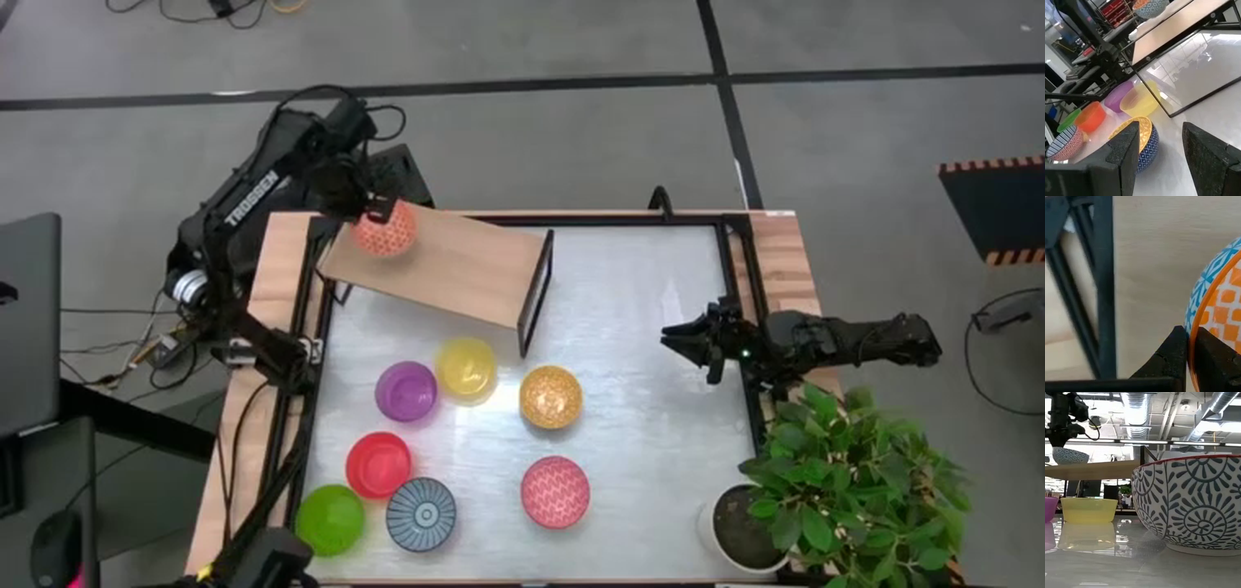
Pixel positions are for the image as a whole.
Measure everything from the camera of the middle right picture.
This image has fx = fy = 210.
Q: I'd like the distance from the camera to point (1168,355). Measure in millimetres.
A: I'd say 72 millimetres.
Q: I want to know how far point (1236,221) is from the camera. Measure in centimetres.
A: Approximately 14.6 centimetres.
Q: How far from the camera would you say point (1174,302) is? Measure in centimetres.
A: 16.7 centimetres or so.
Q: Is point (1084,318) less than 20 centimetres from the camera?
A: No
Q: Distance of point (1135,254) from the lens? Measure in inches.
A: The camera is 6.3 inches from point (1135,254).
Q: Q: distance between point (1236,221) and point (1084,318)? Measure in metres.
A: 0.265 metres or so.
